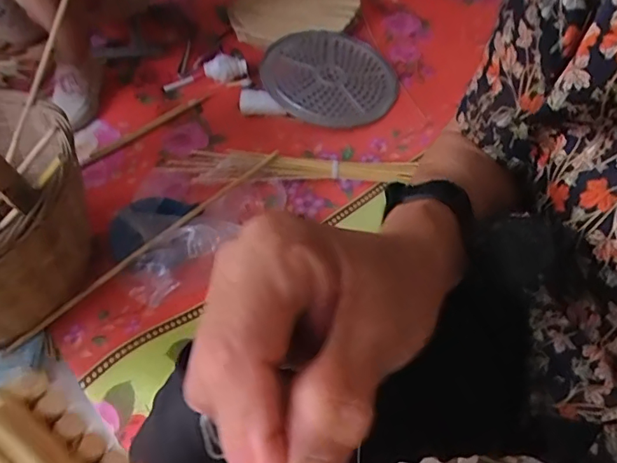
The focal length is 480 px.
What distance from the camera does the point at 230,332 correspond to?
13.4 centimetres

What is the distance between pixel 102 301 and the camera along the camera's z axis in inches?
31.54

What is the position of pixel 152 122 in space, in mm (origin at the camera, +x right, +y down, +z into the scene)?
(-385, -269, 1195)

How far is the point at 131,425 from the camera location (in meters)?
0.650

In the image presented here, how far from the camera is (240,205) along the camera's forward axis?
3.099ft

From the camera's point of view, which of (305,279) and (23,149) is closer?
(305,279)

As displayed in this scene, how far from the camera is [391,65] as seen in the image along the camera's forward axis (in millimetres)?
1330

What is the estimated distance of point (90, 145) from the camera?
1.218 metres

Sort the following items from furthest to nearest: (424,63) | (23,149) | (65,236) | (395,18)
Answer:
(395,18) > (424,63) > (23,149) > (65,236)

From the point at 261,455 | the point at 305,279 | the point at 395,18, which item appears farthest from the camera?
the point at 395,18

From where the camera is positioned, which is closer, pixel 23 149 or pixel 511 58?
pixel 511 58

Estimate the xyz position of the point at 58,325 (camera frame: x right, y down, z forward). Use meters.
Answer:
(-0.390, 0.146, 0.754)

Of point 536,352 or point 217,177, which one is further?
point 217,177

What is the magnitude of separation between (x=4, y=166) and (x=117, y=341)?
314 mm

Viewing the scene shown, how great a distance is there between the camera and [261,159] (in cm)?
103.6

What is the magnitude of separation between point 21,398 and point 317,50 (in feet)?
4.203

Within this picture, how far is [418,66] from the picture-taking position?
1.329 meters

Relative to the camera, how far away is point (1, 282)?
2.031 ft

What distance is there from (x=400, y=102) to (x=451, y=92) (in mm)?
152

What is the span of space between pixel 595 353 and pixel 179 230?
2.258 ft

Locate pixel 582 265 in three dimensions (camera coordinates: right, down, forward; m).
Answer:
(0.147, 0.018, 0.261)

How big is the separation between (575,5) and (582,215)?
0.349 feet

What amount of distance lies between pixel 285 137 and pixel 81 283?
563 millimetres
